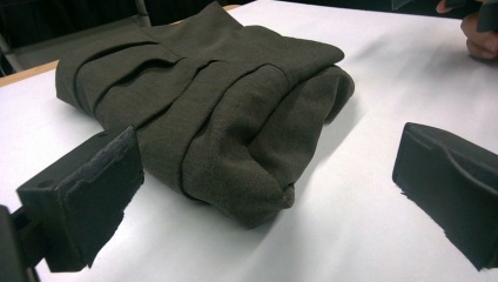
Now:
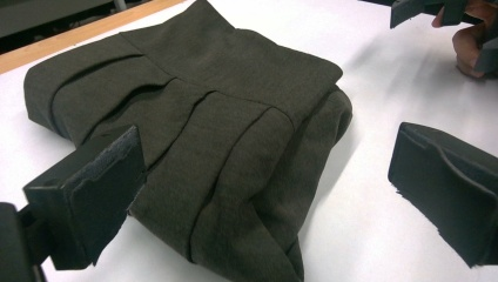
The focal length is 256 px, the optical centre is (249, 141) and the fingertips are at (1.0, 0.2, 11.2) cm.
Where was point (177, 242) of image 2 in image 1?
[170, 170]
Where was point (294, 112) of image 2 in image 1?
[288, 68]
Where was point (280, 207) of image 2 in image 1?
[274, 154]
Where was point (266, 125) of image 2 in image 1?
[260, 74]
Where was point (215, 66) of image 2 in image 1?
[222, 49]
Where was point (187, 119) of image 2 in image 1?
[190, 80]
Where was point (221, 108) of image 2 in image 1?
[221, 69]
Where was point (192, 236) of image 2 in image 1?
[183, 162]
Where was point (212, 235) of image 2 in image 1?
[201, 157]
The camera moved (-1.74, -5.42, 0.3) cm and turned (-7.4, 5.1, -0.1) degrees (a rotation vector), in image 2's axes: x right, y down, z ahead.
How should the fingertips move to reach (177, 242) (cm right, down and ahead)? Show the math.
Same point in image 1: (170, 170)
Lens distortion: small
Without the rotation = (170, 170) rotated by (7.4, -5.1, 0.1) degrees = (145, 137)
Parallax in y = 137 - 242 = -105 px
Pixels from centre = 137 - 141 = -4 px
Depth = (focal length · move down - pixels from centre · move ahead) / parallax = (256 · (-5.42) - (-4) · 0.3) / (-105) = (-1387.52 - (-1.2)) / (-105) = -1386.32 / (-105) = 13.2 cm
Right of the camera = (x - centre x) · depth / focal length = (177 - 249) · 13.2 / 256 = -3.7 cm
Down from the camera = (y - centre y) · depth / focal length = (242 - 141) · 13.2 / 256 = 5.2 cm
From the fingertips = (right, down, depth) - fingertips = (-3.7, 5.2, 13.2) - (1.0, 0.2, 11.2) = (-4.7, 5.0, 2.0) cm
Would the fingertips close on that exact spot? no
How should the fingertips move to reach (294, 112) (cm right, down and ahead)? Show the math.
Same point in image 1: (288, 68)
Lens distortion: small
Without the rotation = (288, 68) rotated by (7.4, -5.1, 0.1) degrees = (266, 32)
Parallax in y = 32 - 112 = -80 px
Pixels from centre = 32 - 141 = -109 px
Depth = (focal length · move down - pixels from centre · move ahead) / parallax = (256 · (-5.42) - (-109) · 0.3) / (-80) = (-1387.52 - (-32.7)) / (-80) = -1354.82 / (-80) = 16.9 cm
Right of the camera = (x - centre x) · depth / focal length = (294 - 249) · 16.9 / 256 = 3.0 cm
Down from the camera = (y - centre y) · depth / focal length = (112 - 141) · 16.9 / 256 = -1.9 cm
From the fingertips = (right, down, depth) - fingertips = (3.0, -1.9, 16.9) - (1.0, 0.2, 11.2) = (2.0, -2.1, 5.7) cm
Would the fingertips close on that exact spot? no
